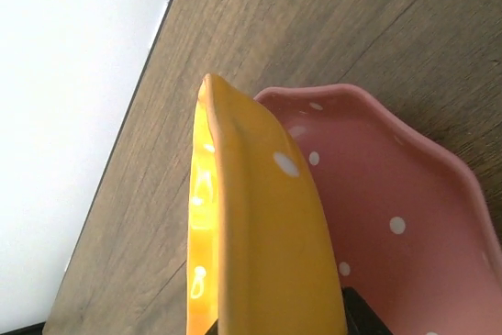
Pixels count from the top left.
end-effector offset to the yellow plate seen at x=262, y=268:
left 0.3 inches, up 1.0 inches, back 0.6 inches
L/R of the pink plate seen at x=417, y=247 w.r.t. gripper:
right
gripper advance to level with the pink plate seen at x=417, y=247:
1.3 inches
